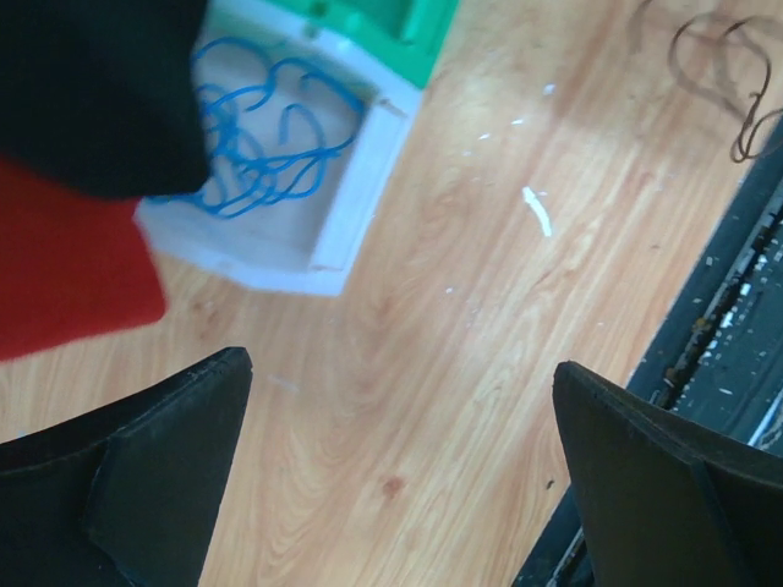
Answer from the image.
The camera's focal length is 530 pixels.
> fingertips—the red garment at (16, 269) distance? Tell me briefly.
My estimate: 10.9 cm.
